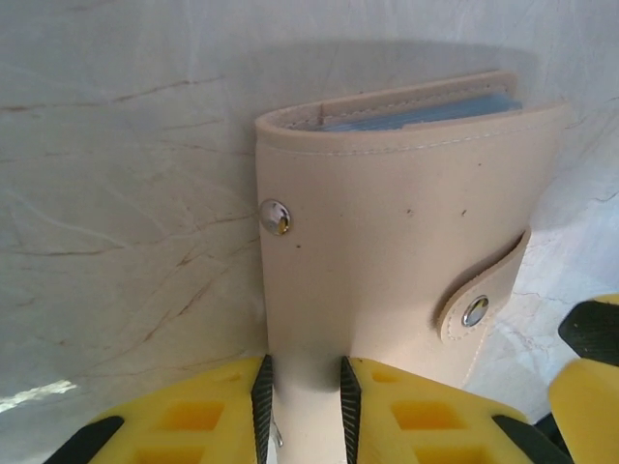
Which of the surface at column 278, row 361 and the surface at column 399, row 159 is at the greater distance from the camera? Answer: the surface at column 278, row 361
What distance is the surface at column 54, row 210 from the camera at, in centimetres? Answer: 5.7 cm
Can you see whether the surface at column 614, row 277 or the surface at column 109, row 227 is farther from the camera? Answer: the surface at column 614, row 277
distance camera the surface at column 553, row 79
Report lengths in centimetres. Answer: 10.8 cm
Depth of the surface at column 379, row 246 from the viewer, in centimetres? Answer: 7.2 cm
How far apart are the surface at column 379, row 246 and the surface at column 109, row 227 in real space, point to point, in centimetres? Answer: 4.8 cm
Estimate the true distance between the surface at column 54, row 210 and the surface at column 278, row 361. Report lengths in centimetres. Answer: 5.8 cm
